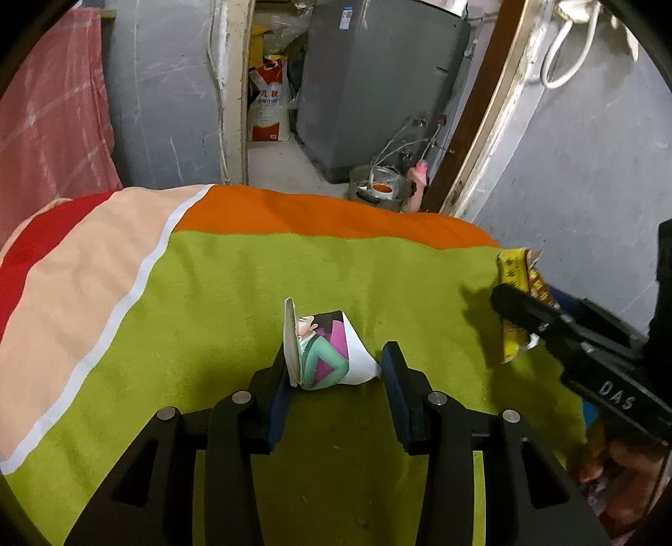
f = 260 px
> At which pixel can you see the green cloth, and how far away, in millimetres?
column 252, row 315, 119 millimeters
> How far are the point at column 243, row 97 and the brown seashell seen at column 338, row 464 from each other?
I don't see a brown seashell.
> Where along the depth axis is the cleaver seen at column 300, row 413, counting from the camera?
I can't spot any cleaver.
